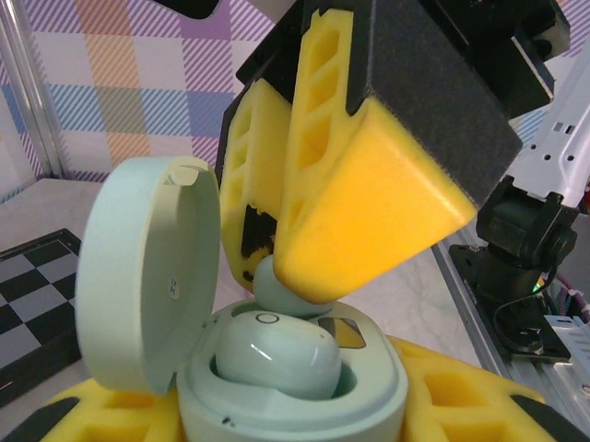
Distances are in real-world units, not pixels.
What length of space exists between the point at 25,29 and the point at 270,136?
76.5 centimetres

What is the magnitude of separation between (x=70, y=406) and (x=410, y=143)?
0.072 metres

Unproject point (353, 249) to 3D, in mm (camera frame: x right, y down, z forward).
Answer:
(12, 5, 70)

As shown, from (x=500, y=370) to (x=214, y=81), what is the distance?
612mm

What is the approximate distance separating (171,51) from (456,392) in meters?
0.703

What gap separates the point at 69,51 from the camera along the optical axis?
64.6cm

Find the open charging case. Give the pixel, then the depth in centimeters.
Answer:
(286,419), 4.6 centimeters

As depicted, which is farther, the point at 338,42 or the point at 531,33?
the point at 531,33

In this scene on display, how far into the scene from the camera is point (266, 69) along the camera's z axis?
0.107 m

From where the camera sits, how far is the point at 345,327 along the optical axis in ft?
0.236

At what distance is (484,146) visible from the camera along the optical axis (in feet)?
0.249

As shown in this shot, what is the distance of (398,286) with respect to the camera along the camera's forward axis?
46.6 cm

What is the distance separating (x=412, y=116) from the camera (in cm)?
6.5

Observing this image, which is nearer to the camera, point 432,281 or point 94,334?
point 94,334

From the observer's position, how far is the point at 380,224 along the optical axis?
68 mm

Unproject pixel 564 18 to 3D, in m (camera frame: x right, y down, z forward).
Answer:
(0.073, -0.054, 0.096)

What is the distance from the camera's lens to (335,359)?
0.055 m
